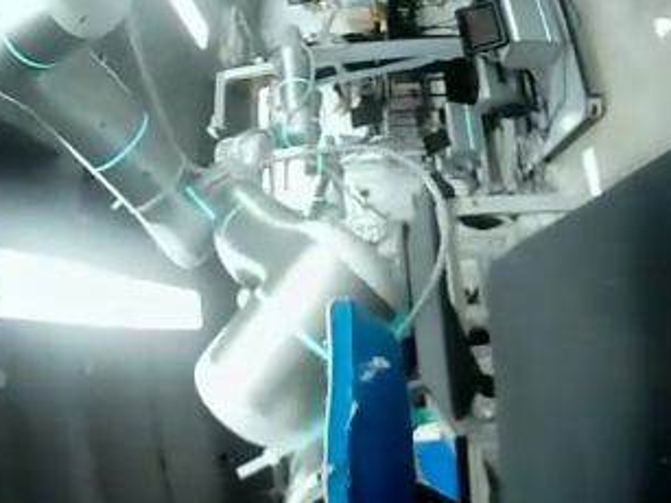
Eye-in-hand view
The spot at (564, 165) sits 1.89 m from the camera.
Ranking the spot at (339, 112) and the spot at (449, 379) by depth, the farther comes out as the spot at (339, 112).
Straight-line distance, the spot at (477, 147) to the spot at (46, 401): 3.25 m.
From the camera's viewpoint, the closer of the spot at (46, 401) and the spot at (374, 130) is the spot at (46, 401).
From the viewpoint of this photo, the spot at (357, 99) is 3.61 m away.
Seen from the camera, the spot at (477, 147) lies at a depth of 3.11 m.
